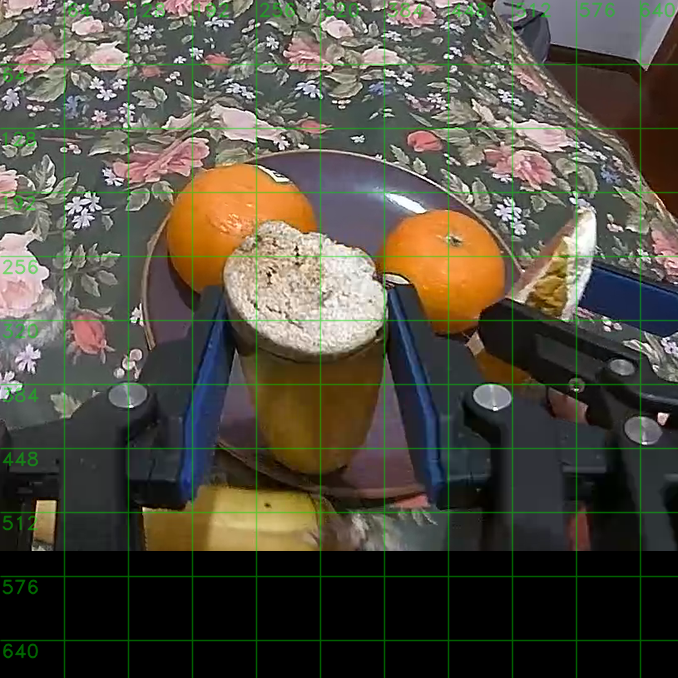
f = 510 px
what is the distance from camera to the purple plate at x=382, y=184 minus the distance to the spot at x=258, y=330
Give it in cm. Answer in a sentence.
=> The front-to-back separation from the spot at x=258, y=330 back to the purple plate at x=382, y=184 is 19.9 cm.
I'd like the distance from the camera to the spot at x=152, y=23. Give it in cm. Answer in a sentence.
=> The camera is separated from the spot at x=152, y=23 by 43.2 cm.
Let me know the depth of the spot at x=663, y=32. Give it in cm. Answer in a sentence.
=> Measured from the camera, the spot at x=663, y=32 is 177.0 cm away.
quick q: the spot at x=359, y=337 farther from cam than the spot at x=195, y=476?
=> yes
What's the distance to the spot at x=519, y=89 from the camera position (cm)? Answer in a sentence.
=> The estimated depth of the spot at x=519, y=89 from the camera is 48.3 cm.
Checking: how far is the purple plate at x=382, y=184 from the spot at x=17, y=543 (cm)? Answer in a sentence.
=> The segment joining the purple plate at x=382, y=184 and the spot at x=17, y=543 has a length of 26.5 cm.
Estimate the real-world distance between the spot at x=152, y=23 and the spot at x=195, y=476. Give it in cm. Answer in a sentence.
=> Taking depth into account, the spot at x=152, y=23 and the spot at x=195, y=476 are 47.9 cm apart.
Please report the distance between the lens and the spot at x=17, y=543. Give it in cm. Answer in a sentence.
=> The z-distance from the camera to the spot at x=17, y=543 is 5.7 cm.
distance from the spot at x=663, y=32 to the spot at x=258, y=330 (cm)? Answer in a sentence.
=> The vector from the spot at x=663, y=32 to the spot at x=258, y=330 has a length of 246.9 cm.
